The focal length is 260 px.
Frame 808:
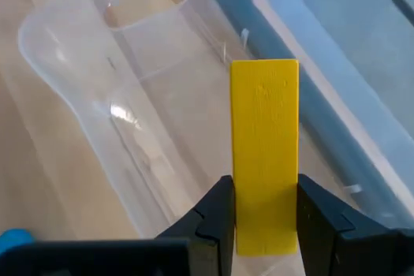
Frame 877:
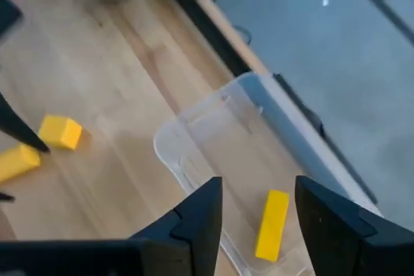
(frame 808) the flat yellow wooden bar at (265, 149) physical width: 2.4cm.
